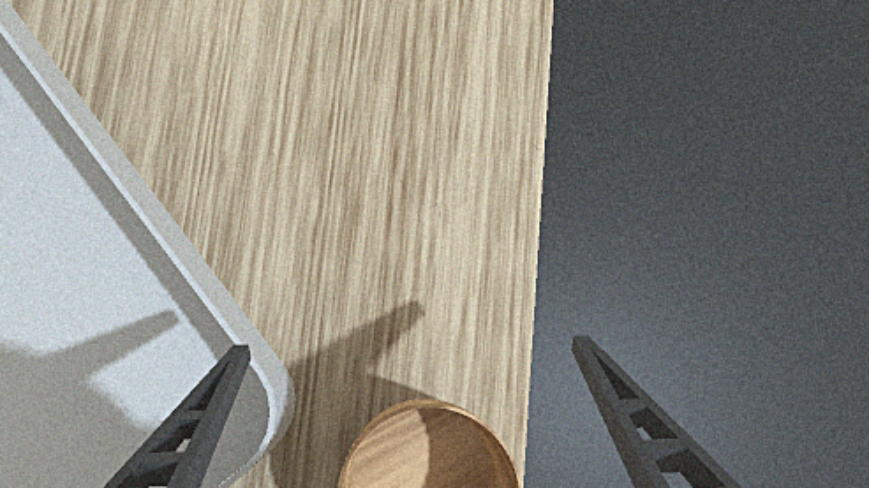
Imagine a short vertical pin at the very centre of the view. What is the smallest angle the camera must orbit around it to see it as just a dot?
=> around 12 deg
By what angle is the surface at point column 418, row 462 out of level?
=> around 0 deg
